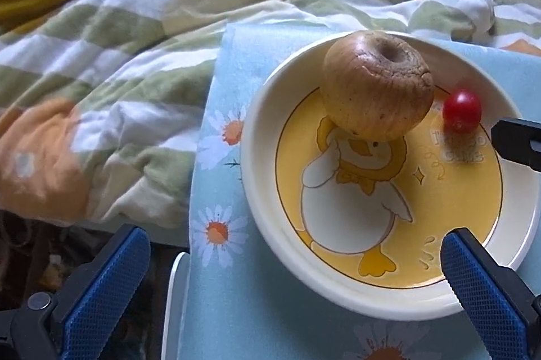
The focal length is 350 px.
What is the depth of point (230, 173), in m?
0.225
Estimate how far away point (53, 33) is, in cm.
48.7
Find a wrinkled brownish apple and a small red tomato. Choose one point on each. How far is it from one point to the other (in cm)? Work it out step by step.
Wrinkled brownish apple: pixel (378, 83), depth ≈ 18.3 cm
Small red tomato: pixel (463, 108), depth ≈ 22.3 cm
Gap across the image ≈ 7.3 cm
Depth gap = 22.3 - 18.3 = 4.0 cm
Straight-line distance = sqrt(gap across the image^2 + depth gap^2) = sqrt(7.3^2 + 4.0^2) = 8.3 cm
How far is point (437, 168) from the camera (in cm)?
22.5
